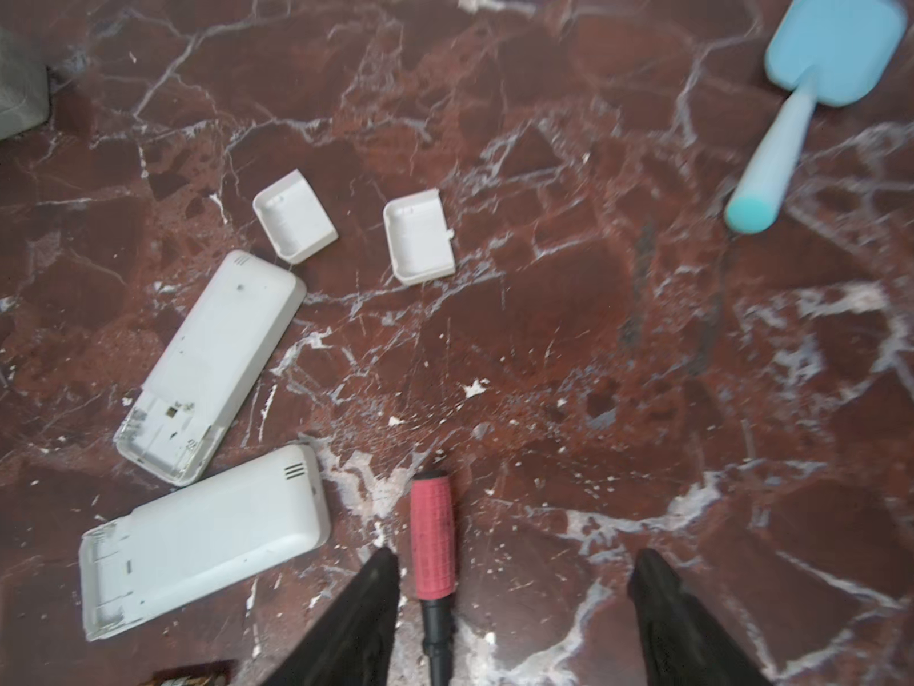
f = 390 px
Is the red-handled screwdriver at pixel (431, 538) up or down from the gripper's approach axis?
down
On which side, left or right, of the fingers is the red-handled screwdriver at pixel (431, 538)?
left
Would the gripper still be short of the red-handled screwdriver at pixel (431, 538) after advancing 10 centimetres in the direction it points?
no
